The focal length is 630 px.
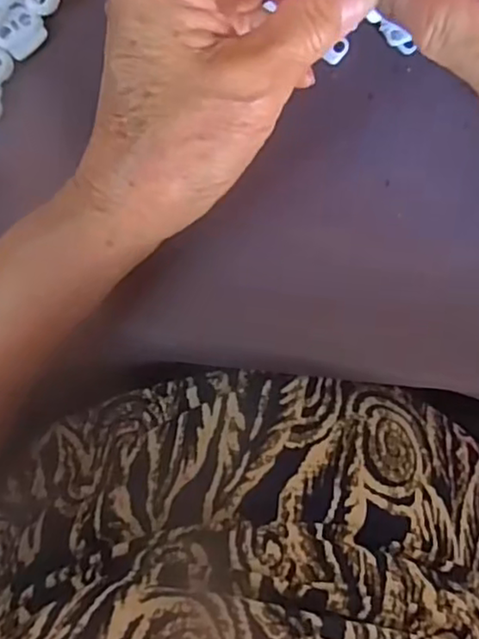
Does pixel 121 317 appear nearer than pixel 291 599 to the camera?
No

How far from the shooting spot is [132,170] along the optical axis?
202 mm

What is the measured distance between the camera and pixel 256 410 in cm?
29.4

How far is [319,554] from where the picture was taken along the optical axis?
0.24m

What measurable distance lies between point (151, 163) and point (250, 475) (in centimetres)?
14.1

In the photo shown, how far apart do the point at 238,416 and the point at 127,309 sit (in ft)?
0.23

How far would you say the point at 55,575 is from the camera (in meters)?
0.26

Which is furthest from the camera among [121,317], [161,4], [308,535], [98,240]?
[121,317]

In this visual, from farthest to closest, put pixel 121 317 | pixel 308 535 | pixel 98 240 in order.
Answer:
pixel 121 317 > pixel 308 535 > pixel 98 240

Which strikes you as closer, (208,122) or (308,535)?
(208,122)

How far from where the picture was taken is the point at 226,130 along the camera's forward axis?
0.20m

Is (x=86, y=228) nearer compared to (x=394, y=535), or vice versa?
(x=86, y=228)

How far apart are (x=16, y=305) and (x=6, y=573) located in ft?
0.47

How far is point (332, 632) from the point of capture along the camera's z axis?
0.20m

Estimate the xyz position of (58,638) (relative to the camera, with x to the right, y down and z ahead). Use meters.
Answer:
(-0.055, 0.097, 0.194)

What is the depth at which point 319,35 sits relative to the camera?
0.20 metres

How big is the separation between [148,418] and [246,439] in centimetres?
5.4

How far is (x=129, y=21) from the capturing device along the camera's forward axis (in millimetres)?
193

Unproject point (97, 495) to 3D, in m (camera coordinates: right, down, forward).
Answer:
(-0.063, 0.079, 0.286)

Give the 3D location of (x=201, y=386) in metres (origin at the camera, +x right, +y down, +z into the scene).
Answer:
(-0.018, 0.033, 0.309)

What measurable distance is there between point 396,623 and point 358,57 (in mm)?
230

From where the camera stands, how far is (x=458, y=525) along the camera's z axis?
27.4 cm

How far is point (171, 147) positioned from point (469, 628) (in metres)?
0.20
